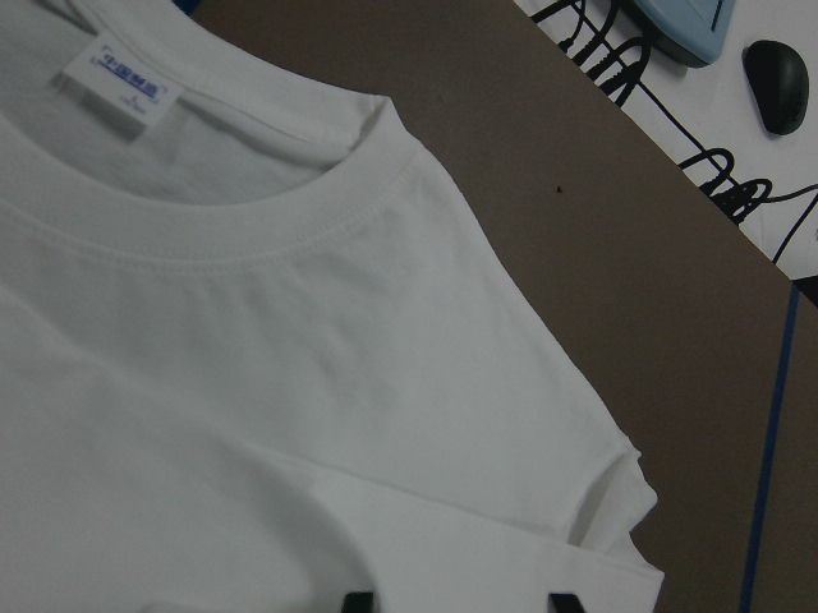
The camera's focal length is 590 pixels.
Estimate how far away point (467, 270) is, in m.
0.267
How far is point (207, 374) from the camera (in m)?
0.201
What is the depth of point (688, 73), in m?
0.582
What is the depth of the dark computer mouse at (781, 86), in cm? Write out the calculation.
True size ≈ 10.6 cm
Endpoints: (765, 39), (796, 130)
Apparent size = √((796 − 765)² + (130 − 39)²) = 96 px
Distance = focal length × true size / apparent size = 590 × 10.6 / 96 = 65.1 cm
